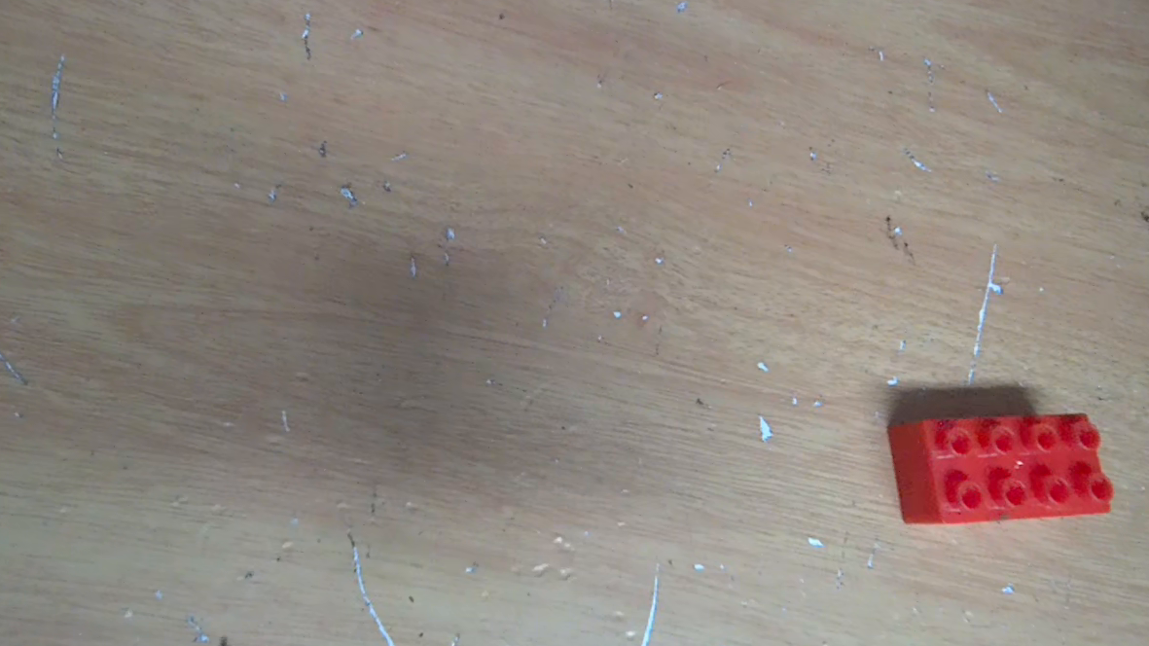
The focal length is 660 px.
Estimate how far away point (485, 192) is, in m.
0.238
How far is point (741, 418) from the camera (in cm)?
23.1
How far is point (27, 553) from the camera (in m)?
0.191
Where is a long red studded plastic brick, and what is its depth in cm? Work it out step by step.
Pixel: (977, 470)
Edge pixels: (896, 475), (1100, 461)
Apparent size = sqrt((1100 - 896)**2 + (475 - 461)**2) = 204 px
True size ~ 6.9 cm
Distance = focal length * true size / apparent size = 660 * 6.9 / 204 = 22.3 cm
